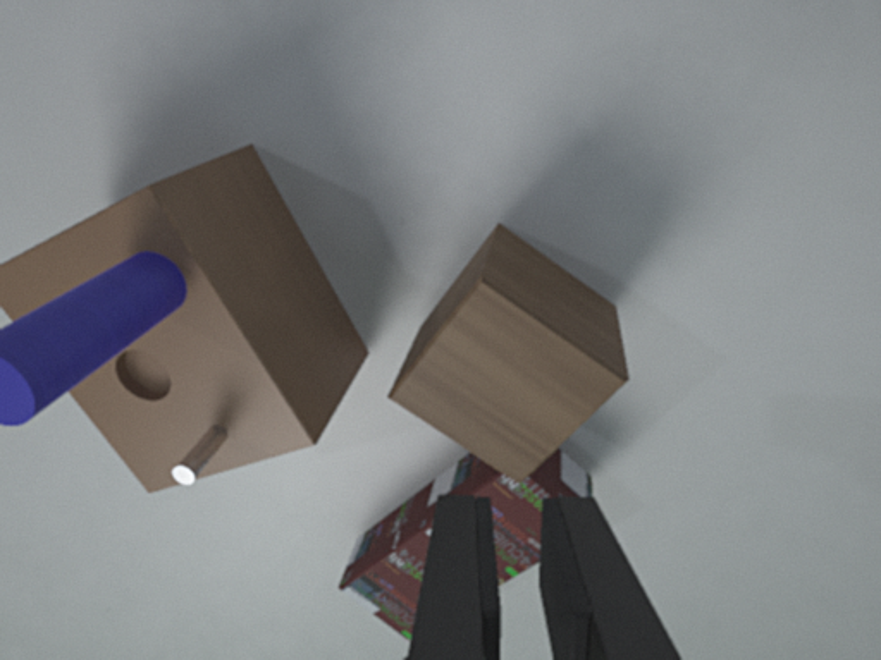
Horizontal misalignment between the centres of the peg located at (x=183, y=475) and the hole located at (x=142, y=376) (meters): 0.025
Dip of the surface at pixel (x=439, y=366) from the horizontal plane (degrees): 0
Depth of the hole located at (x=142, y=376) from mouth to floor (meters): 0.004
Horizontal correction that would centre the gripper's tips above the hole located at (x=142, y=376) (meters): 0.104
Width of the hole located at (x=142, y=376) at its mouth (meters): 0.016
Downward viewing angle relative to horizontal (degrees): 61
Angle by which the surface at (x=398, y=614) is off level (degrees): 0
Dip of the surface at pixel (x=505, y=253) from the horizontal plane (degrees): 90
